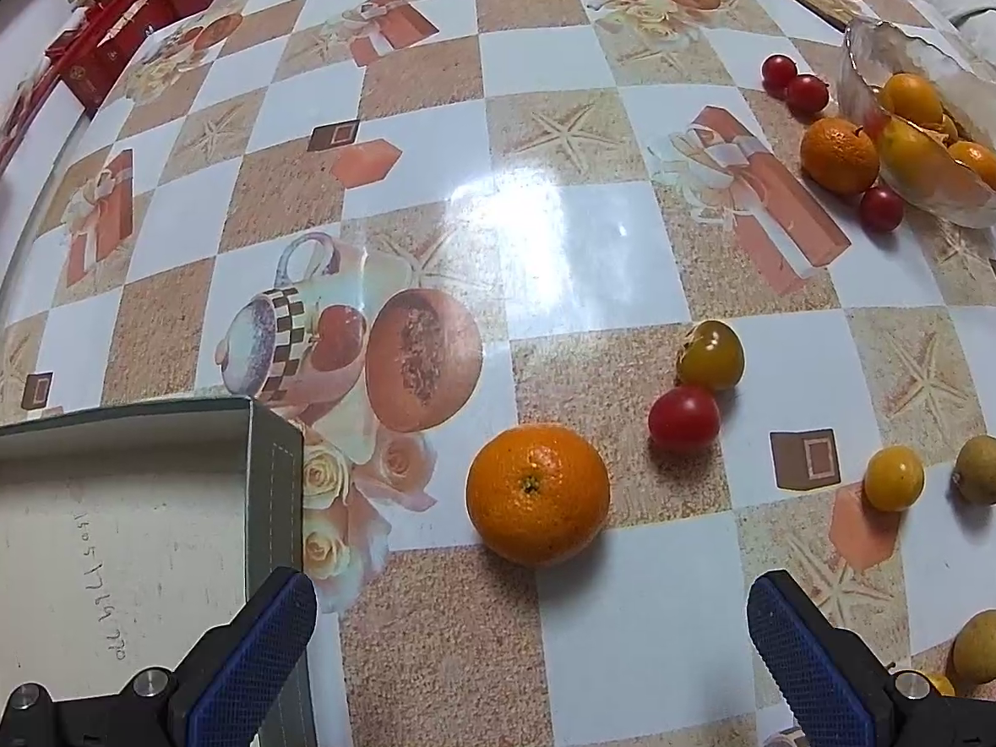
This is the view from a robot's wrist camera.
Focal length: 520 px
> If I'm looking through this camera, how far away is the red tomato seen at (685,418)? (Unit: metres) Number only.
0.145
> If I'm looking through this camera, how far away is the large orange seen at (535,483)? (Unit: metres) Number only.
0.127
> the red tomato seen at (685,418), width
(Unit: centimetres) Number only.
2.1
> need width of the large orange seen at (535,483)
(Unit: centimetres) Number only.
3.7
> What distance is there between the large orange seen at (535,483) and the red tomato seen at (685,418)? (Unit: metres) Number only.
0.050
